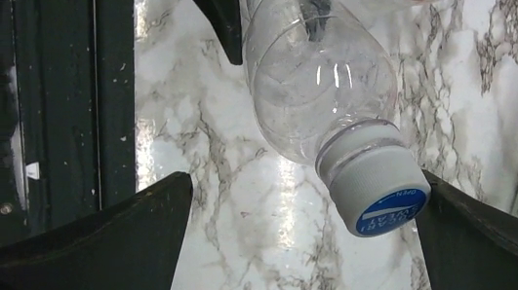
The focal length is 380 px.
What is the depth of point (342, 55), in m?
0.13
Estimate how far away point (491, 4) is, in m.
0.43
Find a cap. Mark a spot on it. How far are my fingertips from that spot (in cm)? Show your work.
Where the fingertips would meet: pixel (299, 179), depth ≈ 14.9 cm
Cap: pixel (380, 189), depth ≈ 11.5 cm
Ahead = object depth − fingertip depth = 11.5 − 14.9 = -3.4 cm
Right of the fingertips ≈ 2.6 cm
Down from the fingertips ≈ -0.1 cm
Total distance = √(ahead² + right² + down²) = √((-3.4)² + 2.6² + (-0.1)²) = 4.3 cm
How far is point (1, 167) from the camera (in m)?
0.35
